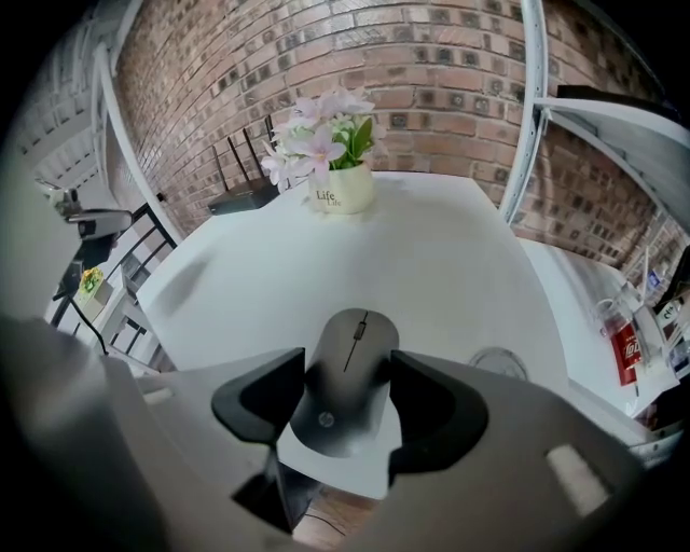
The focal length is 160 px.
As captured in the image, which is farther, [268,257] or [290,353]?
[268,257]

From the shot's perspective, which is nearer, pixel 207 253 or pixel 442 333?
pixel 442 333

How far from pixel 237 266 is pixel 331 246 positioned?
6.18 inches

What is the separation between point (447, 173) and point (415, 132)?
150mm

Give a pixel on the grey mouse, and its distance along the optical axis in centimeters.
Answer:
[343, 397], 7.7 centimeters

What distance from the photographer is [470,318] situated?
5.08 inches

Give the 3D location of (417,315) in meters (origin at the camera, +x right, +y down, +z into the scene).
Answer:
(0.063, 0.041, 0.142)

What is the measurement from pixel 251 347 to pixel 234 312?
0.197 ft

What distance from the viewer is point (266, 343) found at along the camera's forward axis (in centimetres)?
14.2

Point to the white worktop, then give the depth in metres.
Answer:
(431,270), 0.175 metres

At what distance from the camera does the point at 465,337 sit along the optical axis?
0.389ft

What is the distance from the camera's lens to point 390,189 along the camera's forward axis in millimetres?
343

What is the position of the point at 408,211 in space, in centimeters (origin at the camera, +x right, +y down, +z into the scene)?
(10.2, -10.3, 26.7)

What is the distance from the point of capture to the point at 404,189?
337 millimetres

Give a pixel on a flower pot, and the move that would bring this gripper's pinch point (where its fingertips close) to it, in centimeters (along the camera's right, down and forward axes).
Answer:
(343, 184), offset (-0.3, -19.4, 14.2)

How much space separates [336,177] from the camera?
242mm

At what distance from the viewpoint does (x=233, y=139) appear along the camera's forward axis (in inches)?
18.65

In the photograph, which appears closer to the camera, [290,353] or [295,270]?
[290,353]

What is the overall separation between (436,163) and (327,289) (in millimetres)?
477

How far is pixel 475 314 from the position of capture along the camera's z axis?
5.13 inches
